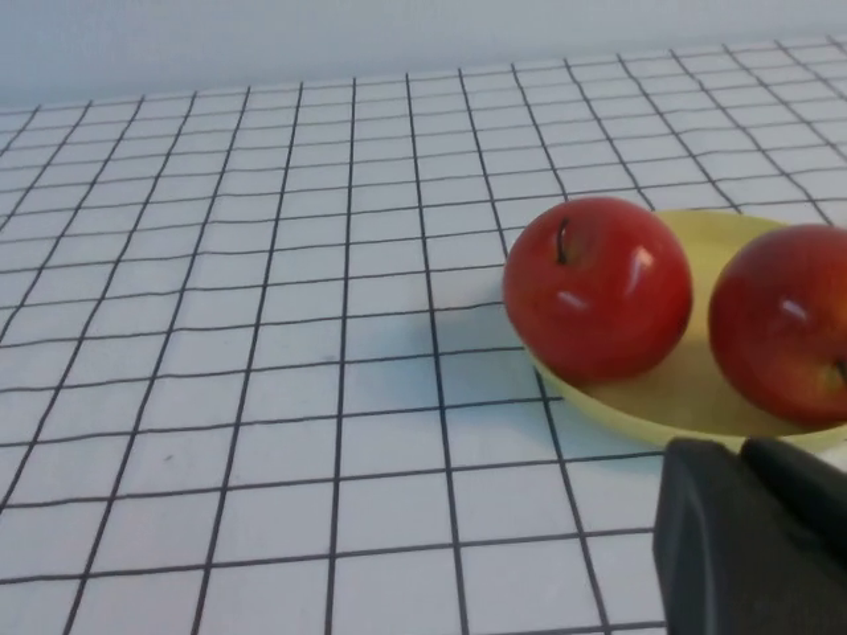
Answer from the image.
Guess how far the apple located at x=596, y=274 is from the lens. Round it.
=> 33 cm
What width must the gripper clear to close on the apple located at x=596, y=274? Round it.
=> 8 cm
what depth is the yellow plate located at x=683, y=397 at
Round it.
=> 36 cm
